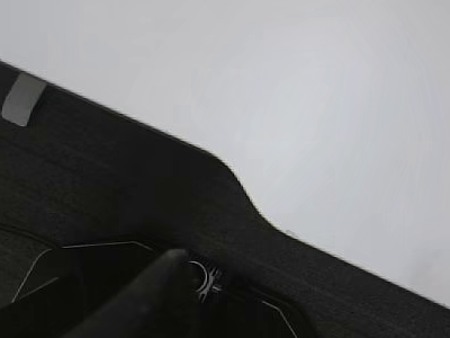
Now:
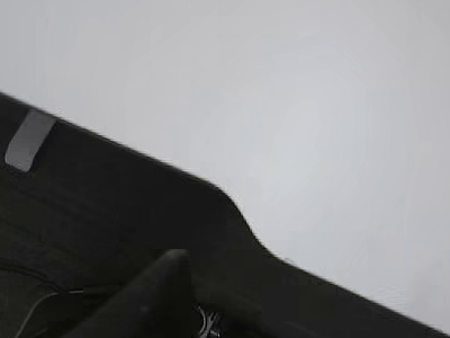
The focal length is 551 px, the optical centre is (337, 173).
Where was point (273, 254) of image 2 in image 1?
[275, 226]
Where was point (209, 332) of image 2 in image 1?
[211, 288]
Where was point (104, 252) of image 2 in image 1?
[104, 208]
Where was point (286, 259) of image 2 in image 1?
[288, 232]
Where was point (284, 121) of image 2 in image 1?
[285, 89]
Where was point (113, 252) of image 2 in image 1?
[113, 208]
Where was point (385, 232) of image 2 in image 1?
[388, 206]
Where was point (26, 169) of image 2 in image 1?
[23, 124]
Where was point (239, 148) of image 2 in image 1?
[238, 117]
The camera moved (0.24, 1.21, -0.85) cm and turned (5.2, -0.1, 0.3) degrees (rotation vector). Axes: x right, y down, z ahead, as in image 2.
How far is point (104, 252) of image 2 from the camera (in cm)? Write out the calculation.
Match in image 1: (104, 208)
Lens distortion: small
With the camera's turn undone = (104, 208) rotated by (-5.2, 0.1, -0.3) degrees = (103, 260)
Disparity in y = 260 - 252 = 8 px, too small to triangulate
Depth ≈ 99.8 cm
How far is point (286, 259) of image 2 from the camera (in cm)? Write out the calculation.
Match in image 1: (288, 232)
Lens distortion: small
With the camera's turn undone = (288, 232) rotated by (-5.2, 0.1, -0.3) degrees = (289, 283)
Disparity in y = 283 - 259 = 24 px
Pixels from centre = 283 - 173 = 110 px
Depth = (focal length · move down - pixels from centre · move ahead) / disparity = (551 · 1.21 - 110 · (-0.85)) / 24 = (666.71 - (-93.5)) / 24 = 760.21 / 24 = 31.7 cm
